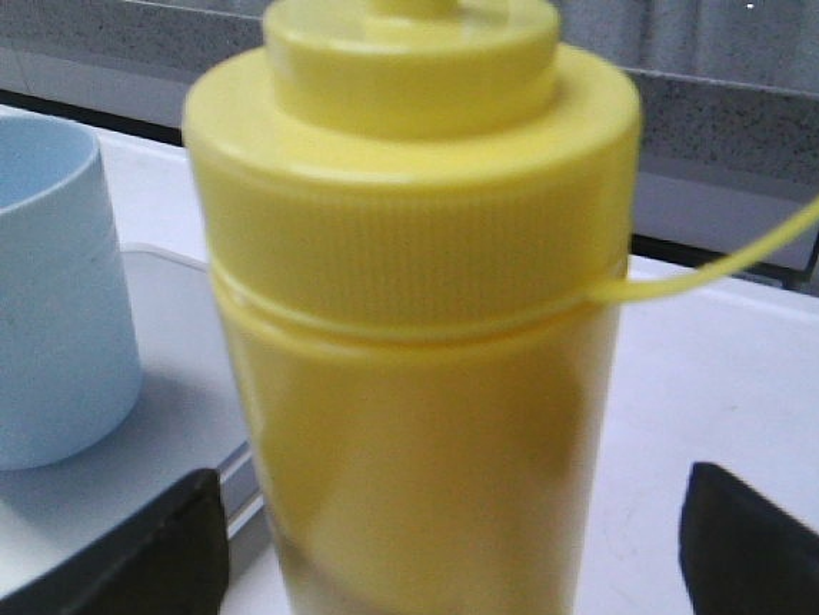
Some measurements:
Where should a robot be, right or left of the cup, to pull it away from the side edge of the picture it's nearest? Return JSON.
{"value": "right"}
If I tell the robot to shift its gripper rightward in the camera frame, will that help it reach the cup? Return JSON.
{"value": "no"}
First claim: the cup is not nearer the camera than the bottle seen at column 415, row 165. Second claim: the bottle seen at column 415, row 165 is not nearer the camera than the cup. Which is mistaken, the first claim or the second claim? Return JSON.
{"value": "the second claim"}
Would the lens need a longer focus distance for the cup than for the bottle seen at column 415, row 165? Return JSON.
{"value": "yes"}
